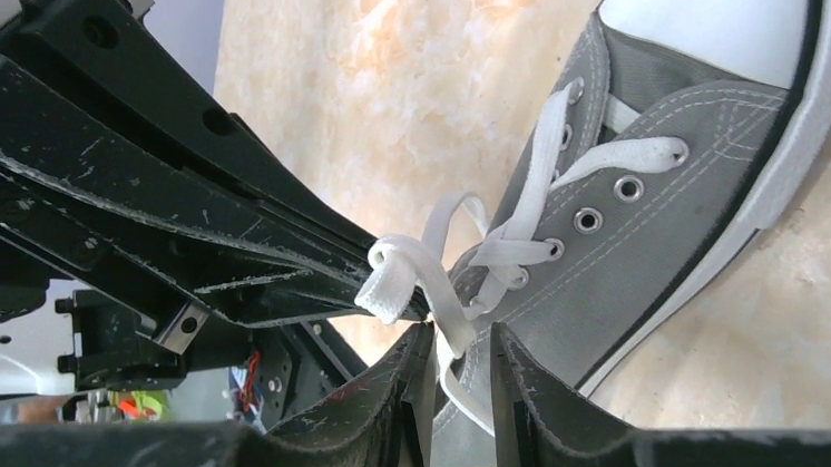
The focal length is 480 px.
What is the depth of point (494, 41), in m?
0.255
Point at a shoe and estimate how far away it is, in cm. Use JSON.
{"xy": [686, 116], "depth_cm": 14.1}
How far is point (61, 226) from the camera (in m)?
0.137
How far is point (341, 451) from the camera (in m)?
0.052
